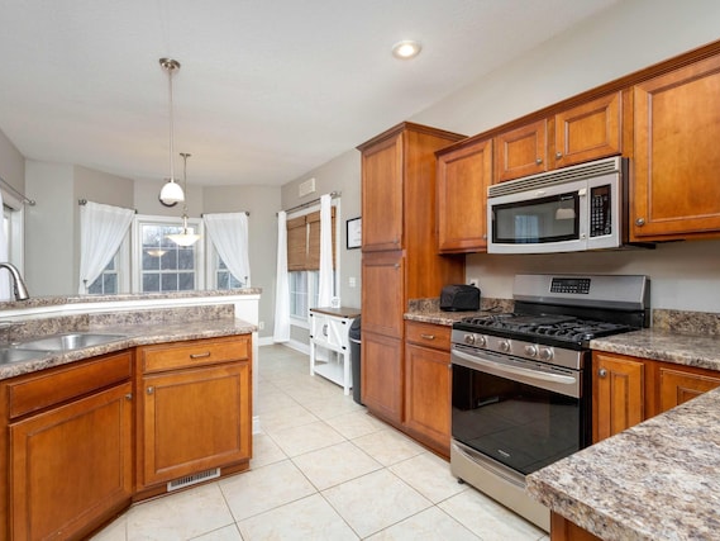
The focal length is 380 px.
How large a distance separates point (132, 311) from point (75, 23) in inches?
68.1

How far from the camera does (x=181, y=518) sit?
6.43 feet

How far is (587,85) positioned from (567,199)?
83 cm

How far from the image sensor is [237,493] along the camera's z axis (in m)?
2.17

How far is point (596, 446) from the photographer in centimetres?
68

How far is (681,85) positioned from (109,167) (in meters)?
5.99

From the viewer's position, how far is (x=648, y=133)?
1.71m

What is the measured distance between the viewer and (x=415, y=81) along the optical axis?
9.74 feet

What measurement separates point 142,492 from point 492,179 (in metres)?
2.74

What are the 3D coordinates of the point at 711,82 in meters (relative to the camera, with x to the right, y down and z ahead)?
(1.46, -0.78, 1.53)

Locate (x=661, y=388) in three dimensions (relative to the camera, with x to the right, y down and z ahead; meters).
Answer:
(1.17, 0.46, 1.44)

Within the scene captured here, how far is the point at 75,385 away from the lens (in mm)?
1704

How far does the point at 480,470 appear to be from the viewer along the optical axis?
2.08 metres

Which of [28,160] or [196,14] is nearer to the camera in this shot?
[196,14]

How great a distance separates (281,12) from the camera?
2182 mm

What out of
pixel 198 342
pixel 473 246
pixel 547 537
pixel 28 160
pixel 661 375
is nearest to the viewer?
pixel 661 375

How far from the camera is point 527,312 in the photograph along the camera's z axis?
2.46 m

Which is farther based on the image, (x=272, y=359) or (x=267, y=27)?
(x=272, y=359)

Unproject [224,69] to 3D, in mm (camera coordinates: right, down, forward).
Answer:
(-974, -1457, 2778)

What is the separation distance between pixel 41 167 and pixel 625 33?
6.03 meters

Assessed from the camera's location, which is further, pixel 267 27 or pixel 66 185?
pixel 66 185

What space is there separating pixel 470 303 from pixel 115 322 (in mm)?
2345

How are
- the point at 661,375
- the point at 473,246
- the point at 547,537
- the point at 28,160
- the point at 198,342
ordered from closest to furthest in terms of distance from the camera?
the point at 661,375
the point at 547,537
the point at 198,342
the point at 473,246
the point at 28,160
